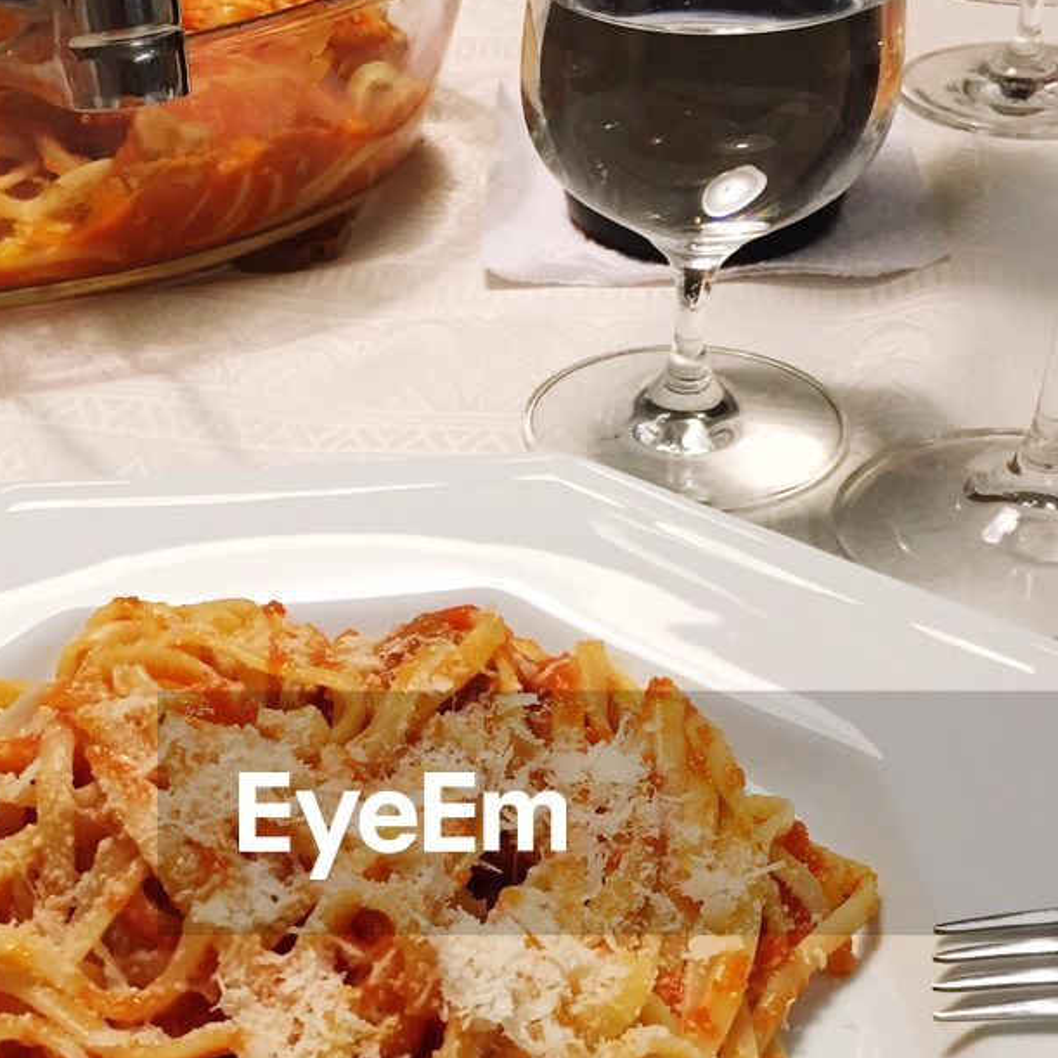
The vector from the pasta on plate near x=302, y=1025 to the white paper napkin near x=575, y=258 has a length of 29 centimeters.
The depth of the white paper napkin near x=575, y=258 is 63 centimeters.
